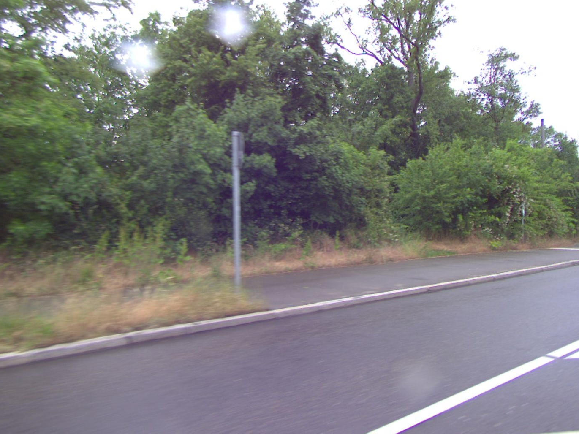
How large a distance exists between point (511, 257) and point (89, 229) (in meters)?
13.2

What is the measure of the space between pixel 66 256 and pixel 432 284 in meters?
8.31

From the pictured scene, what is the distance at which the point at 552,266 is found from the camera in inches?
505

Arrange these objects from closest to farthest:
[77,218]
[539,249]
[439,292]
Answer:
[439,292] < [77,218] < [539,249]

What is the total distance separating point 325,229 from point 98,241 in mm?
9575

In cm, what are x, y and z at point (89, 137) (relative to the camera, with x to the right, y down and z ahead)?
(-522, -198, 1048)

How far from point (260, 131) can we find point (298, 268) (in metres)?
4.24

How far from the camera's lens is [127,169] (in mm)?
11282

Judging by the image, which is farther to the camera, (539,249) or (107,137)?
(539,249)

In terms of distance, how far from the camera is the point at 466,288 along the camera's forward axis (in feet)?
30.3

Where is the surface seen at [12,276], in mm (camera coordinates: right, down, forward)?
(-6346, 1307, 9150)

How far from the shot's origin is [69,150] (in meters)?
11.1

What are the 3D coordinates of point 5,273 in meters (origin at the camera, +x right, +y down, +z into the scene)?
(-6.57, 1.27, 9.25)

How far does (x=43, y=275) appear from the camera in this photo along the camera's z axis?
29.1ft

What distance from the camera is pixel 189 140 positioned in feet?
38.3

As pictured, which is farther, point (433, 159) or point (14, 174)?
point (433, 159)

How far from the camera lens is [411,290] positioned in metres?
8.85

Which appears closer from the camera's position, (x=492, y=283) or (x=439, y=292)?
(x=439, y=292)

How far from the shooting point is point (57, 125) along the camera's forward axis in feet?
31.7

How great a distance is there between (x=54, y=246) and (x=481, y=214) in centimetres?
1719

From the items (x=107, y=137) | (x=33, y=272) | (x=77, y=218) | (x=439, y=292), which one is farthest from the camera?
(x=107, y=137)

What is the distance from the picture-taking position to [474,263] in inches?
496

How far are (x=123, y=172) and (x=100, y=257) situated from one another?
239cm
